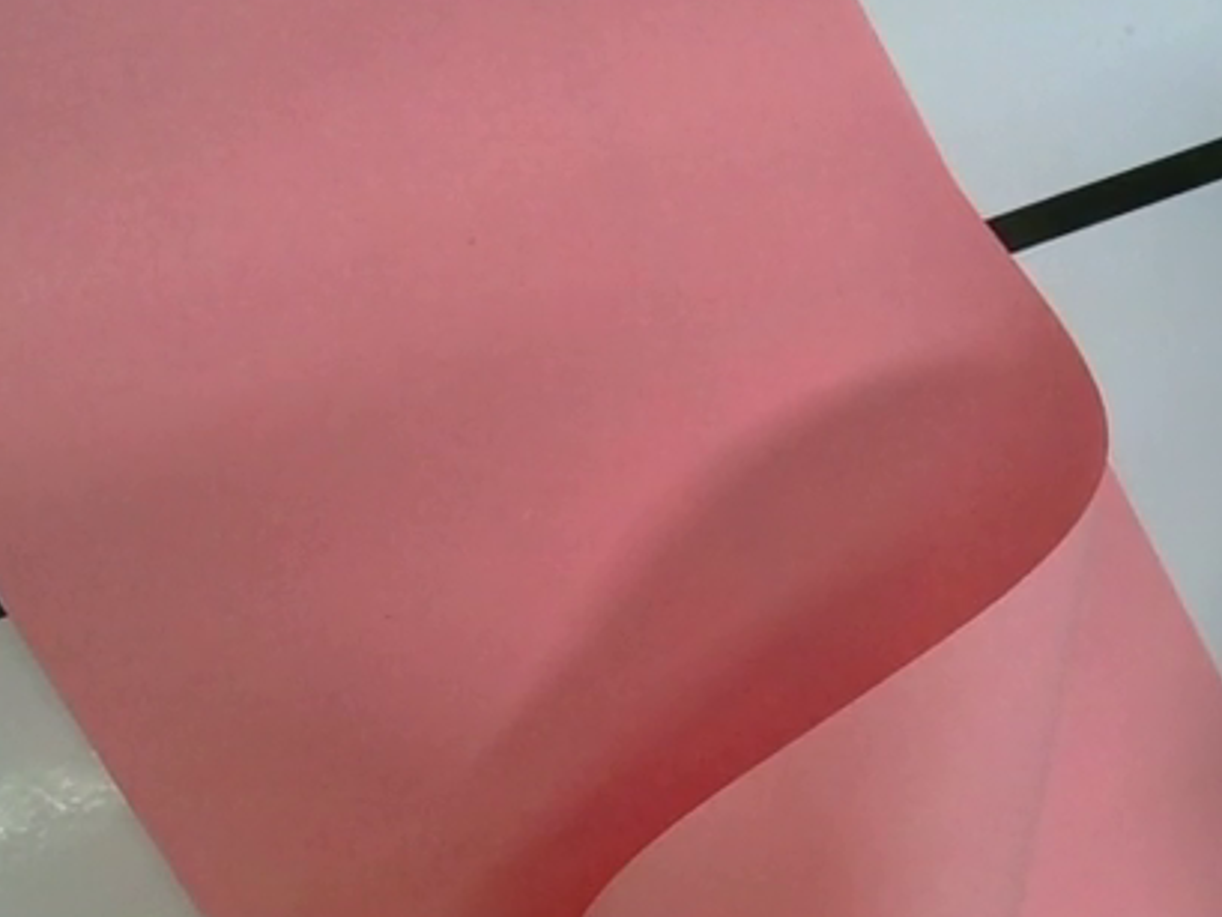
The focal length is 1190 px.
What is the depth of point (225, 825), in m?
0.102
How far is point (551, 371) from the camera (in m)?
0.107
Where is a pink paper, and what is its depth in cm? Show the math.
Location: (455, 353)
Edges: (150, 824), (1019, 276)
Apparent size = √((1019 - 150)² + (824 - 276)²) = 1027 px
Real size ≈ 9.6 cm
Depth = focal length × real size / apparent size = 1190 × 9.6 / 1027 = 11.1 cm
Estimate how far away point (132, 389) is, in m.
0.101
